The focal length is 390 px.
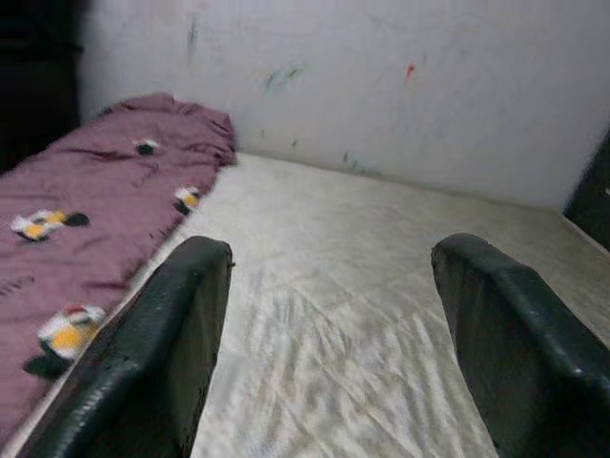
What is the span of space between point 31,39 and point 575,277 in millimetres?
1562

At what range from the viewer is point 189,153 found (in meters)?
1.180

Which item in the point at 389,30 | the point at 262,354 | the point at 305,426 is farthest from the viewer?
the point at 389,30

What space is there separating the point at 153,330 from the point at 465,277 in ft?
0.211

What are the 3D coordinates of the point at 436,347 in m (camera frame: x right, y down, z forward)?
(0.235, 0.220, 0.702)

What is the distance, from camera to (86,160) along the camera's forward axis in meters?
1.042

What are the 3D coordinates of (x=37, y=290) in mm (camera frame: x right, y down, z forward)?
(-435, 104, 629)

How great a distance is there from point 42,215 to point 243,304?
48.8 cm

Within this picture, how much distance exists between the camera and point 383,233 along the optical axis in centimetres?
105.5

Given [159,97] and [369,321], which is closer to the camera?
[369,321]

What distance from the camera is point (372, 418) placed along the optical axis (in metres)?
0.553

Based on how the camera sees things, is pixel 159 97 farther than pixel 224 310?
Yes

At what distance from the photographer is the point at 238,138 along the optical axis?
4.617ft

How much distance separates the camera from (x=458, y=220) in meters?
1.221

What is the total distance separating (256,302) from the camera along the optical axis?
2.362ft

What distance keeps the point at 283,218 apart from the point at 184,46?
72.1 cm

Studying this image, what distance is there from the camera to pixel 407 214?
1195mm

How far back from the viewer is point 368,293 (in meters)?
0.806

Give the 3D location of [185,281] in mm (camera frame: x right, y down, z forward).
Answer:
(-22, 10, 72)

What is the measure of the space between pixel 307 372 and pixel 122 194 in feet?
2.090

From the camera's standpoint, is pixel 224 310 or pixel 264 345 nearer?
pixel 224 310

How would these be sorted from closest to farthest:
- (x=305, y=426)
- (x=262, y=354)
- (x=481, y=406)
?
(x=481, y=406) → (x=305, y=426) → (x=262, y=354)

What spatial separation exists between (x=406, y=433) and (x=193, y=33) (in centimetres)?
127.4
